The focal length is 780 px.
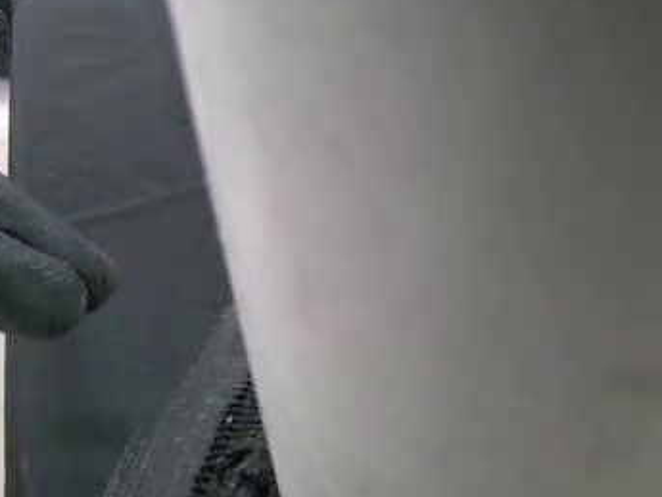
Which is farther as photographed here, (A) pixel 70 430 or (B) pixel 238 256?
(A) pixel 70 430

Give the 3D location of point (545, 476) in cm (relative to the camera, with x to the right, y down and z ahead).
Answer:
(1.5, 1.6, 5.6)

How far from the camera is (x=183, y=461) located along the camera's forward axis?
0.220 feet

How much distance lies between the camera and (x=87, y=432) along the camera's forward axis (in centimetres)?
30.5

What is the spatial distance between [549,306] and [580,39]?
17 mm

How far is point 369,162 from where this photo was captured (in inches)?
1.78

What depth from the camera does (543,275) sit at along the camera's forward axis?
0.152 feet

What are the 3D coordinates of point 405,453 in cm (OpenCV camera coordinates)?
(0.6, 1.5, 5.7)

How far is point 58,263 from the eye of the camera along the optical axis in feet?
0.587

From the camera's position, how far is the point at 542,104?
0.041 metres

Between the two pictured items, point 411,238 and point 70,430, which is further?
point 70,430

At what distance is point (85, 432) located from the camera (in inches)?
12.01

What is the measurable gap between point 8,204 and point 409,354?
153 mm

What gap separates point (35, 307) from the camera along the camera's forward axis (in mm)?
173

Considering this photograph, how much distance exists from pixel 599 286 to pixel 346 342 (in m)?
0.017

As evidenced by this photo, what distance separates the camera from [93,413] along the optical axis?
1.016 ft

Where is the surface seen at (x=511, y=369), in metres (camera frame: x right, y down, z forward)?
(0.012, 0.008, 0.051)
